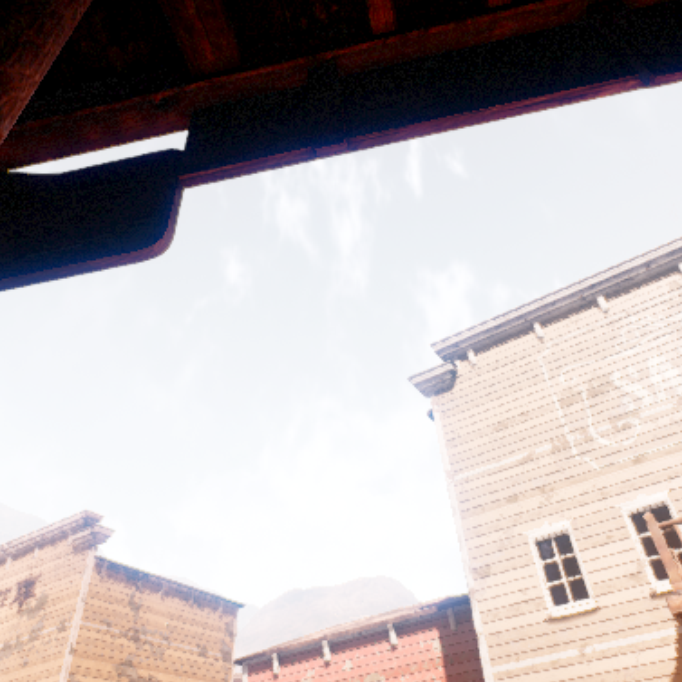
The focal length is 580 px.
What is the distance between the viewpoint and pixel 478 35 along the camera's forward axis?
6.01ft

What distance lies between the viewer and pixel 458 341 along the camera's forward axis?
15998mm

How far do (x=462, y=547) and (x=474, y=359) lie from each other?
4.86 m

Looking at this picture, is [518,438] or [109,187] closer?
[109,187]

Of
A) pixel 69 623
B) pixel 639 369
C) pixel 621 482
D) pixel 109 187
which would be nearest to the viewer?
pixel 109 187

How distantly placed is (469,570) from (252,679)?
8.85 metres

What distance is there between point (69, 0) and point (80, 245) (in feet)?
2.19

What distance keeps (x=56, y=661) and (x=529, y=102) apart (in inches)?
926

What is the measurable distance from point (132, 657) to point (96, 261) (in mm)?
24114

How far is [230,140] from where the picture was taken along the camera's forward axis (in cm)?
178

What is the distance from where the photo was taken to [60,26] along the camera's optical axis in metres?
1.16

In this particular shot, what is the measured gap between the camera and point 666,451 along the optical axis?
11942 millimetres

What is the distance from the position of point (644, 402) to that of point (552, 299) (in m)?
3.55

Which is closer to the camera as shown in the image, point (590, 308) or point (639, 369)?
point (639, 369)

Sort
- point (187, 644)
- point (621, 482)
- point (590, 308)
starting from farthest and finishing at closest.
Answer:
point (187, 644), point (590, 308), point (621, 482)

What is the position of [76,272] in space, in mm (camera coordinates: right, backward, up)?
(-741, -1647, 201)

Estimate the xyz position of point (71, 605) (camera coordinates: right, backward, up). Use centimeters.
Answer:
(-925, -2102, -899)

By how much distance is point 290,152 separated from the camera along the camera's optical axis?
167 cm

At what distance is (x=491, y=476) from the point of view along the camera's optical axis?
1381cm

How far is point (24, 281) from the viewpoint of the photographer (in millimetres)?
1662

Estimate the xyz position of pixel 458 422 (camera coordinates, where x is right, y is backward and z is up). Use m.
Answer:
(3.07, -15.06, -2.04)

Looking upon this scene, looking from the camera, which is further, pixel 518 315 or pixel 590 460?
pixel 518 315

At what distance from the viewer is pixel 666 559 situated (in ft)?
27.3
